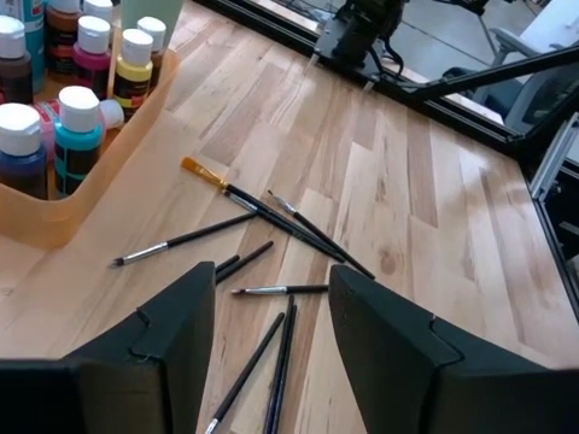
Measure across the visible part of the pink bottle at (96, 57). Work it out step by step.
True size ~ 3.1 cm
Edges: (74, 57), (110, 57)
Apparent size = 110 - 74 = 36 px
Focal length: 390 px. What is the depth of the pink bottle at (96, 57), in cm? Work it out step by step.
Distance from the camera = focal length * true size / apparent size = 390 * 3.1 / 36 = 33.6 cm
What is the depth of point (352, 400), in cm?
30.3
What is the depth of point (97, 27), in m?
0.339
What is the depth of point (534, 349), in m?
0.408
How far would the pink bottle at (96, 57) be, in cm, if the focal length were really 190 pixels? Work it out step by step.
Distance from the camera = focal length * true size / apparent size = 190 * 3.1 / 36 = 16.4 cm
